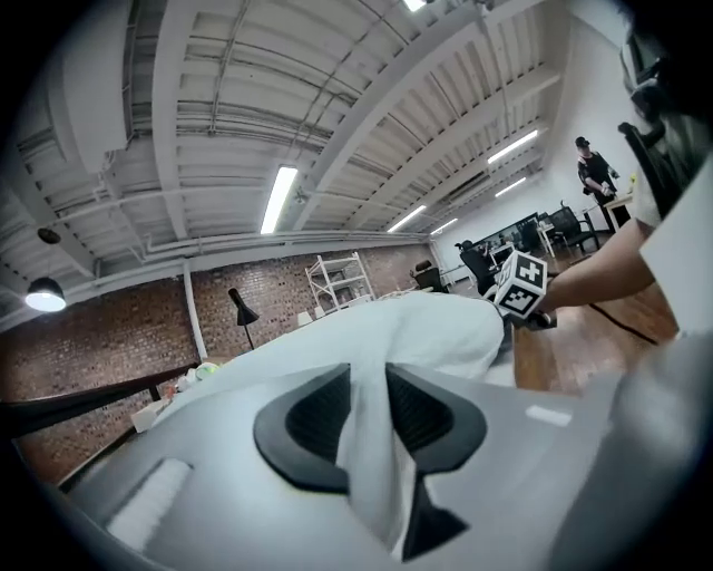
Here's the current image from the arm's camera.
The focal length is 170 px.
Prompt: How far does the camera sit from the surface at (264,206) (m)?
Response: Around 2.425m

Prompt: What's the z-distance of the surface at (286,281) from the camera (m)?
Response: Around 3.067m

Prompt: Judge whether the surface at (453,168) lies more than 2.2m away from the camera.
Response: Yep

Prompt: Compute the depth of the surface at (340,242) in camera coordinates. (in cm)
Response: Around 419.4cm

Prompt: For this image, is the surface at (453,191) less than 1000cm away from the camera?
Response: Yep

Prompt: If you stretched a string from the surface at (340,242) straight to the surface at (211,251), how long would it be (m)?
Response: Around 2.828m

